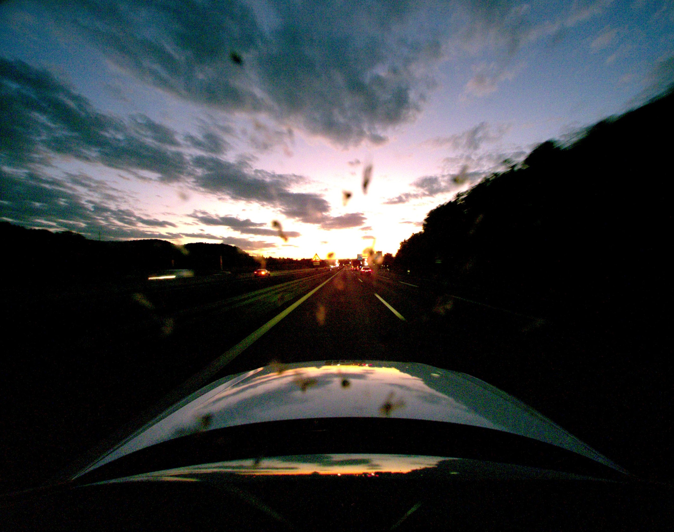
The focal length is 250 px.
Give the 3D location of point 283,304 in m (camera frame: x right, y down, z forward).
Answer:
(-2.35, 1.60, 10.12)

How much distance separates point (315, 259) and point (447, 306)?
22279 mm

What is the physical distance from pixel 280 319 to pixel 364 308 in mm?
3074

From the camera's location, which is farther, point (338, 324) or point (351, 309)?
point (351, 309)

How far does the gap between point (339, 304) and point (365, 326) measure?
12.5ft

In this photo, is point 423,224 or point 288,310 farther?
point 423,224

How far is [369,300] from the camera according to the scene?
1112 cm

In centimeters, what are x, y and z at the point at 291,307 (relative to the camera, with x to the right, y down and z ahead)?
(-188, 160, 947)

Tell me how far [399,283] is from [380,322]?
15.6m

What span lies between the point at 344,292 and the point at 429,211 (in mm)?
51518

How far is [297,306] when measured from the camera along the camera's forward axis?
952 cm

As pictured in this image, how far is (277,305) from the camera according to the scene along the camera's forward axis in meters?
10.1

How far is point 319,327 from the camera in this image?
20.5 ft

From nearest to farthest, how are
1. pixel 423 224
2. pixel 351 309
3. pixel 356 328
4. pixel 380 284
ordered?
pixel 356 328 → pixel 351 309 → pixel 380 284 → pixel 423 224

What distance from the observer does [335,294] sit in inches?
534

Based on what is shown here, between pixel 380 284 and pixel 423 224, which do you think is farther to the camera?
pixel 423 224

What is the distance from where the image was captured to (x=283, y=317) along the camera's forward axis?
7697mm

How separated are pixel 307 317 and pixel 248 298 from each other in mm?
2049

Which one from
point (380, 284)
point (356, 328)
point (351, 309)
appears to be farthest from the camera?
point (380, 284)

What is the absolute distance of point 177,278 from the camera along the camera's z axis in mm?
31784

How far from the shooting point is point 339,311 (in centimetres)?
847

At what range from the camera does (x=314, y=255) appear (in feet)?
99.1

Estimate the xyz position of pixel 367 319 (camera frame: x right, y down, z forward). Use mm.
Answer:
(748, 1550, 7262)
